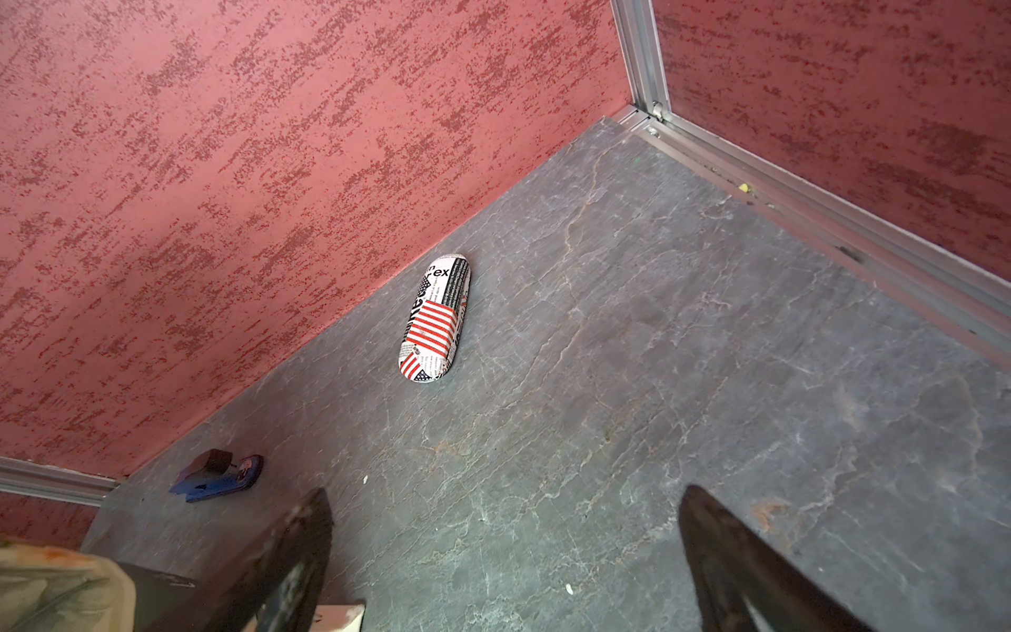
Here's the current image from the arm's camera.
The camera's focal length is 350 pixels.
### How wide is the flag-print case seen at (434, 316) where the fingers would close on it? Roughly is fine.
6 cm.

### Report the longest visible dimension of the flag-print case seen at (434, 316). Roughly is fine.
16 cm.

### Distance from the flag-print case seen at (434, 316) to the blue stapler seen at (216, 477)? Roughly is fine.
35 cm.

